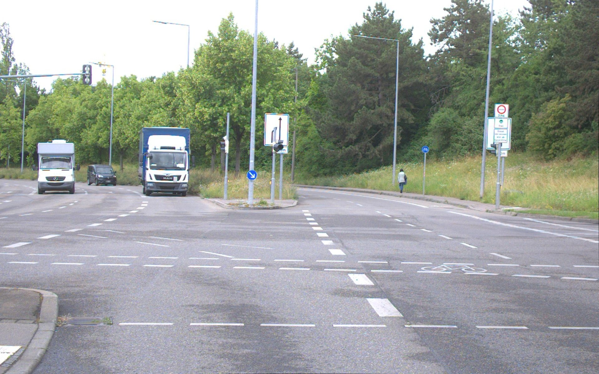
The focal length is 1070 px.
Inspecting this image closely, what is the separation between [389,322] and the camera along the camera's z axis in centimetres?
1056

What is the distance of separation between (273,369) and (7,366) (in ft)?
6.49

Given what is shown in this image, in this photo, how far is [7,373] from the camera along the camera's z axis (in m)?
7.57

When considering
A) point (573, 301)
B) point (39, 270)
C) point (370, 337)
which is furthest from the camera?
point (39, 270)

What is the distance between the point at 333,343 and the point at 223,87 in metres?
53.0

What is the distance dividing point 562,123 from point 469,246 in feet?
165

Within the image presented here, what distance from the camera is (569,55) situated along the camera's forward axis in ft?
232

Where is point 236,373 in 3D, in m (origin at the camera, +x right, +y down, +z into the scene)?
(-0.45, 1.40, 7.91)

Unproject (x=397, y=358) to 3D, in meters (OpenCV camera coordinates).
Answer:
(0.80, 1.41, 8.61)

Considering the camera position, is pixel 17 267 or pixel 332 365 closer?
pixel 332 365

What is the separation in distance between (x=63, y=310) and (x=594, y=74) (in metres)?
63.4

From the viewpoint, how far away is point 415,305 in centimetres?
1200

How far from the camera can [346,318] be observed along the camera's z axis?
35.5 feet

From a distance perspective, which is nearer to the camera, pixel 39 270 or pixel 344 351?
pixel 344 351

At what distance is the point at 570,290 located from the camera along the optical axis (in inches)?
541

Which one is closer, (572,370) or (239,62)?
(572,370)

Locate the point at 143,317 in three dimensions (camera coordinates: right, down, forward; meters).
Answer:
(-1.56, 1.35, 10.82)

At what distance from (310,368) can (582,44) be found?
65310mm

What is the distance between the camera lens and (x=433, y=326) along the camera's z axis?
10.4 meters

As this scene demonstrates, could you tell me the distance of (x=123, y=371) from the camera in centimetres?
810

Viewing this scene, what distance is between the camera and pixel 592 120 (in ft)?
230

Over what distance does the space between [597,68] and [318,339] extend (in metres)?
64.8

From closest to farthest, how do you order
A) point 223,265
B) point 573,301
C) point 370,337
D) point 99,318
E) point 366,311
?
point 370,337 → point 99,318 → point 366,311 → point 573,301 → point 223,265
